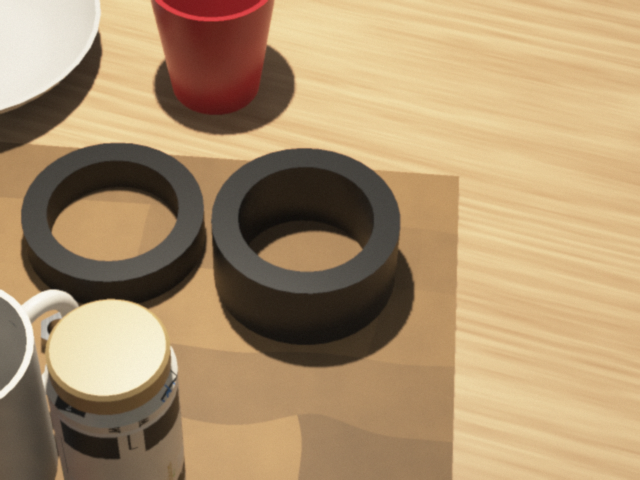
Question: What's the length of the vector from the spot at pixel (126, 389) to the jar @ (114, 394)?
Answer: 0.2 inches.

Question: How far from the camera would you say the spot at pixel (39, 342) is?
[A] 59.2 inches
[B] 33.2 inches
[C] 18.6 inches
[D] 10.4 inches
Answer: B

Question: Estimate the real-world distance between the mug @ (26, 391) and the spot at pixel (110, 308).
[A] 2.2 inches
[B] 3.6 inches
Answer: A

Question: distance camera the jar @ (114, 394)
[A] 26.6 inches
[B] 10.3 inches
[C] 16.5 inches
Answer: A

